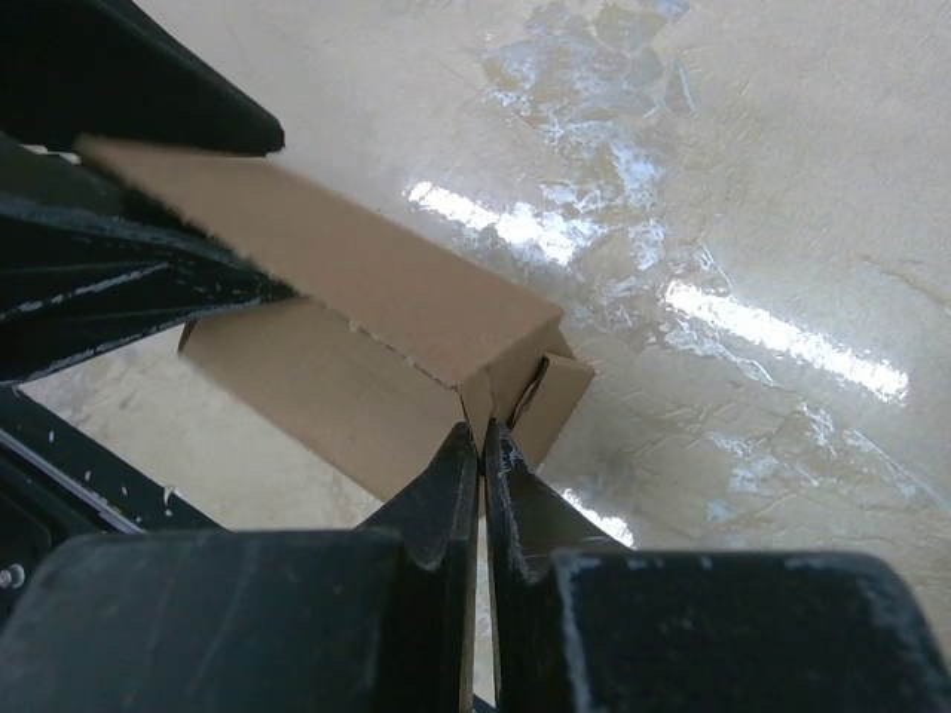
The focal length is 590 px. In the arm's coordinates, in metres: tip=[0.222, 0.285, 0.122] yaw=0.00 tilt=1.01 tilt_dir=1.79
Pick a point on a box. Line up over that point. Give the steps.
Box: pixel (404, 342)
Spot straight below the gripper: (566, 430)
Error right in the picture ≈ -0.004 m
Error up in the picture ≈ 0.020 m
Picture right, in the arm's axes = (cos(yaw), sin(yaw)) = (cos(0.00), sin(0.00)) = (1.000, 0.000)
Picture up, in the arm's axes = (-sin(yaw), cos(yaw)) = (0.000, 1.000)
Move = error right × picture right + error up × picture up = -0.004 × (1.000, 0.000) + 0.020 × (0.000, 1.000) = (-0.004, 0.020) m
New position = tip + move = (0.222, 0.285) + (-0.004, 0.020) = (0.218, 0.305) m
Distance to move = √((-0.004)² + 0.020²) = 0.02040 m
Lined up already (within 0.02 m)? 0.02040 ≥ 0.02, so no
